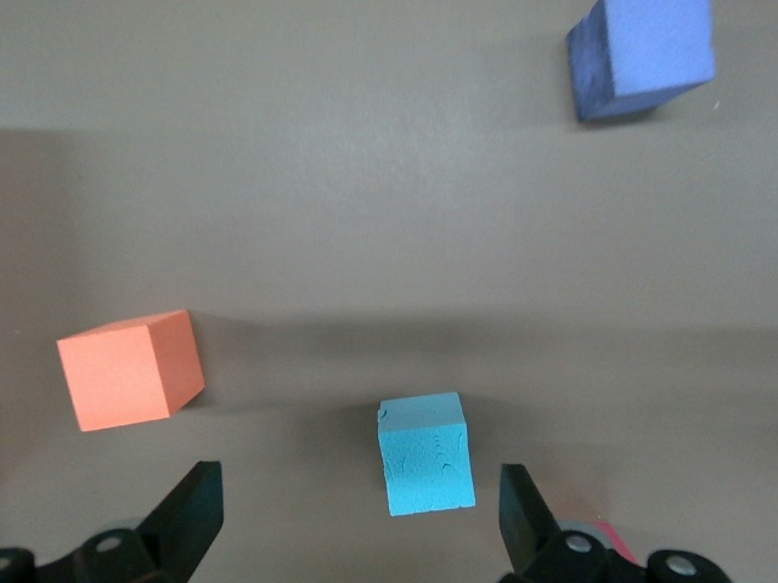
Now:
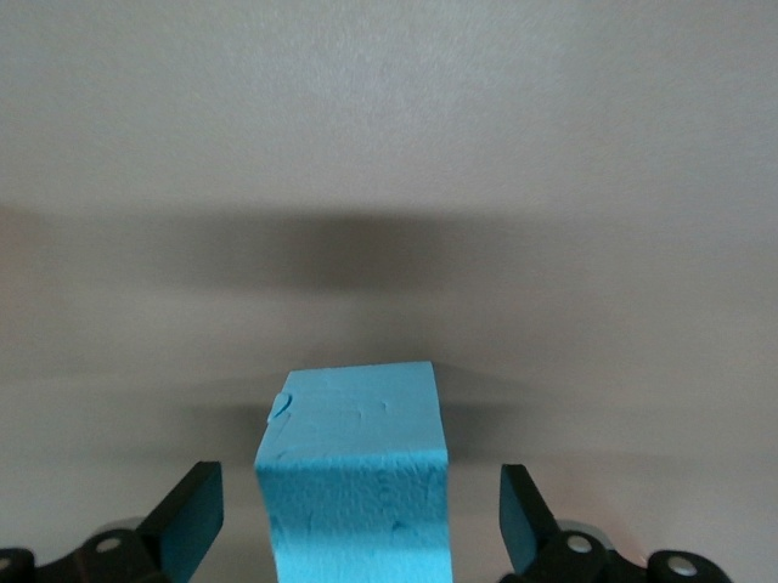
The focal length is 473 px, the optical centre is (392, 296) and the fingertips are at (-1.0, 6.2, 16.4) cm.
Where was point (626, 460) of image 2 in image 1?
[577, 448]
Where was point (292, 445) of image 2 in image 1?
[393, 426]
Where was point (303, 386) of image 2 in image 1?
[391, 406]
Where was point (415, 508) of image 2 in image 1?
[453, 454]
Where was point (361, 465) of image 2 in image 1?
[426, 432]
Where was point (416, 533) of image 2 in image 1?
[454, 469]
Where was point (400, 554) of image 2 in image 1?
[447, 481]
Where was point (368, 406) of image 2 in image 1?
[427, 411]
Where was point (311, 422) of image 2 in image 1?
[399, 419]
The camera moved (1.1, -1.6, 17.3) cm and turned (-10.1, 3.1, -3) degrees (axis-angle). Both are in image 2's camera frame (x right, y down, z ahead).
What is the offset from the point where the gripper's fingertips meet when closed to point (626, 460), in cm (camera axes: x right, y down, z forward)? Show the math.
Same point in image 1: (577, 448)
Lens distortion: small
Without the rotation = (577, 448) rotated by (10.1, -3.1, 3) degrees = (536, 366)
Parallax in y = 366 - 460 = -94 px
Pixels from centre = 366 - 296 = 70 px
Depth = (focal length × move down - pixels from centre × move ahead) / parallax = (473 × (-1.6) - 70 × 17.3) / (-94) = (-756.8 - 1211) / (-94) = -1967.8 / (-94) = 20.9 cm
Right of the camera ≈ 10.4 cm
Down from the camera ≈ 7.4 cm
From the fingertips = (right, down, depth) - fingertips = (10.4, 7.4, 20.9) - (-1.0, 6.2, 16.4) = (11.4, 1.2, 4.5) cm
Between the fingers? no
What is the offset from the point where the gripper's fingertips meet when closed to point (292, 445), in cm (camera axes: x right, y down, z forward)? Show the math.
Same point in image 1: (393, 426)
Lens distortion: small
Without the rotation = (393, 426) rotated by (10.1, -3.1, 3) degrees = (363, 339)
Parallax in y = 339 - 445 = -106 px
Pixels from centre = 339 - 296 = 43 px
Depth = (focal length × move down - pixels from centre × move ahead) / parallax = (473 × (-1.6) - 43 × 17.3) / (-106) = (-756.8 - 743.9) / (-106) = -1500.7 / (-106) = 14.2 cm
Right of the camera = (x - centre x) × depth / focal length = (292 - 392) × 14.2 / 473 = -3.0 cm
Down from the camera = (y - centre y) × depth / focal length = (445 - 296) × 14.2 / 473 = 4.5 cm
From the fingertips = (right, down, depth) - fingertips = (-3.0, 4.5, 14.2) - (-1.0, 6.2, 16.4) = (-2.0, -1.7, -2.2) cm
Between the fingers? no
